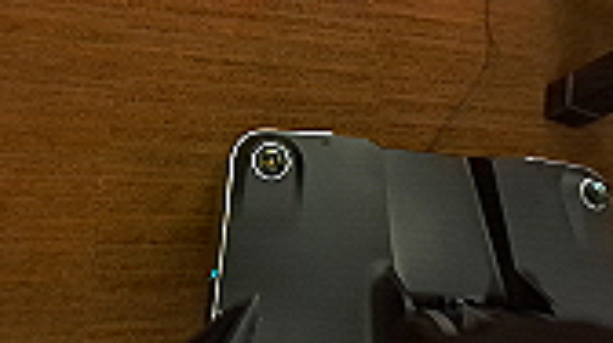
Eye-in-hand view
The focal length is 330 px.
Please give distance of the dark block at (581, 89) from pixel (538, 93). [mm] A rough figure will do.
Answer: 105
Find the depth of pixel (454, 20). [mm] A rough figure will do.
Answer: 882
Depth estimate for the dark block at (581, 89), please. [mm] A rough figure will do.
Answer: 859
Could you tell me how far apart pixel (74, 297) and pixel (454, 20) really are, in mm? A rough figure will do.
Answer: 1096
